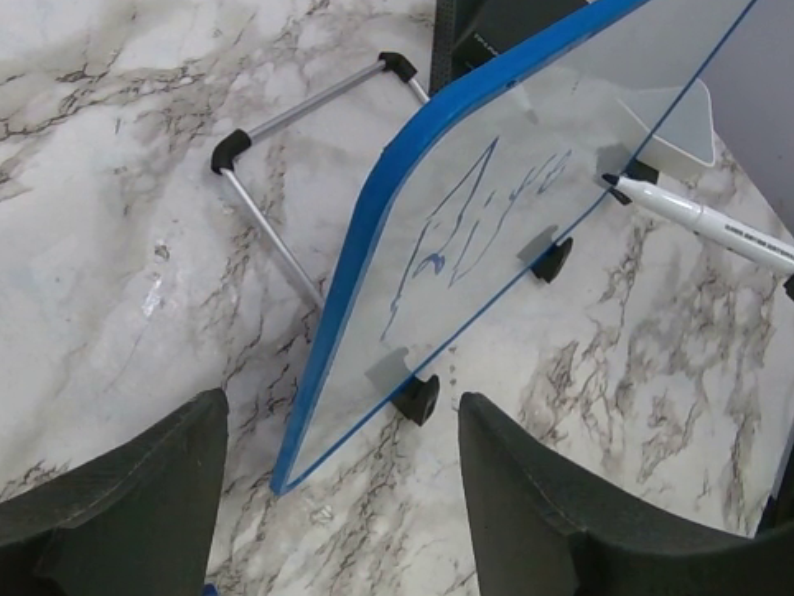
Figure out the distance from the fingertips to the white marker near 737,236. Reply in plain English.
Looks like 15.5 cm.
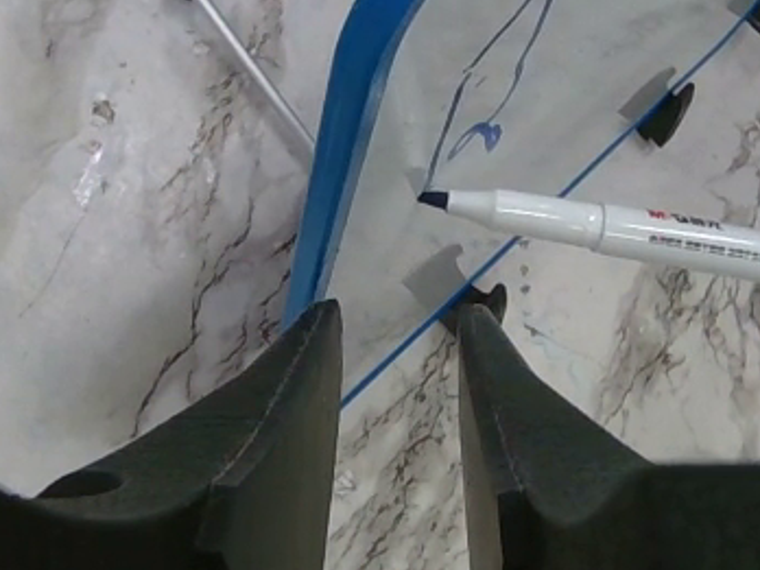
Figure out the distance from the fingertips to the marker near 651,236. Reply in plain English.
Looks like 5.1 cm.
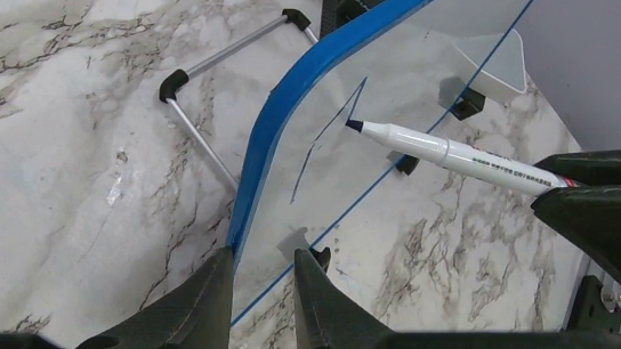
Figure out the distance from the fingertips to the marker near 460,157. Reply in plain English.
Looks like 7.4 cm.
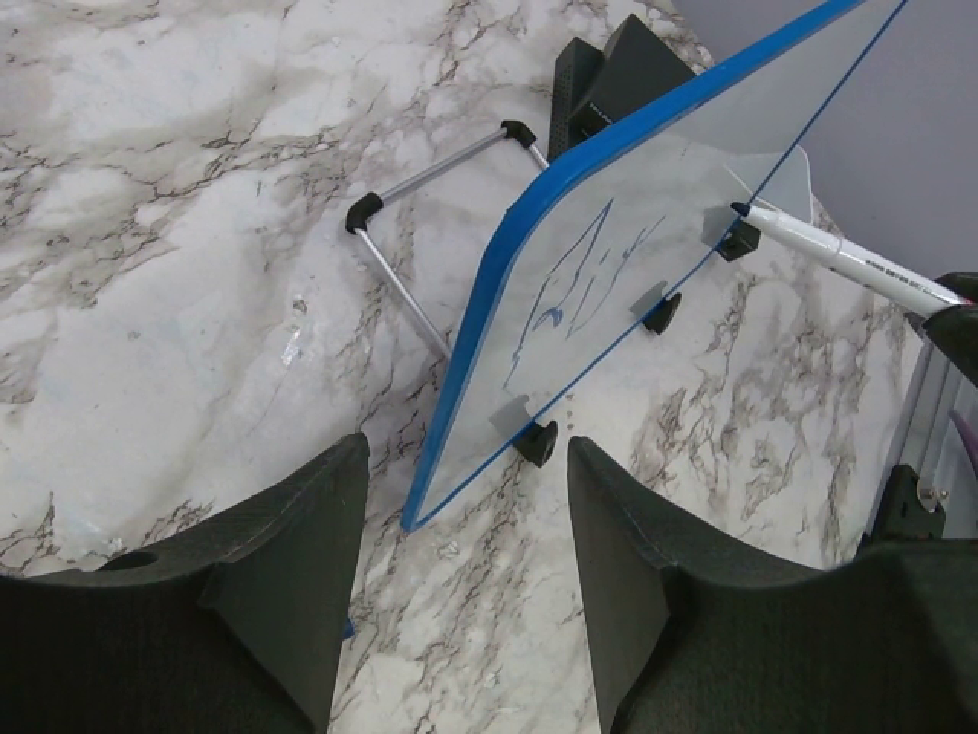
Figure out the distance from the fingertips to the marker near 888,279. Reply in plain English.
Looks like 14.0 cm.
